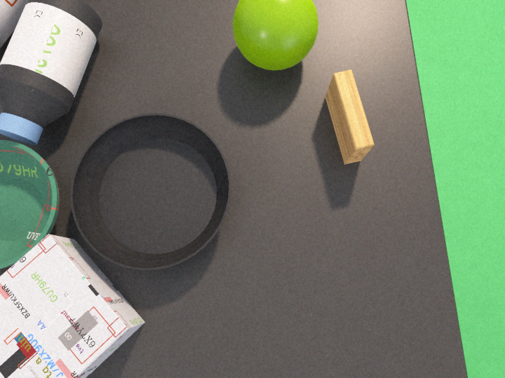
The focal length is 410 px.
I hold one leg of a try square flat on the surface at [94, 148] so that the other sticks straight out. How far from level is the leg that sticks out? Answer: 19°
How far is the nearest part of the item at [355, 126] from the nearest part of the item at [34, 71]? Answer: 19.3 cm
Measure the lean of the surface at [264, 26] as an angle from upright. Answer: 53°
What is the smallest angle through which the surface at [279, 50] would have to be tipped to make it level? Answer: 64°
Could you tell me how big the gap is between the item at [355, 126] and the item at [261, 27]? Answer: 2.9 cm
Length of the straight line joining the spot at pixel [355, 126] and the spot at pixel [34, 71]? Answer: 23.4 cm
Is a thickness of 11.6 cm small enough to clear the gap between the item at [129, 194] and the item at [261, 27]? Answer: No
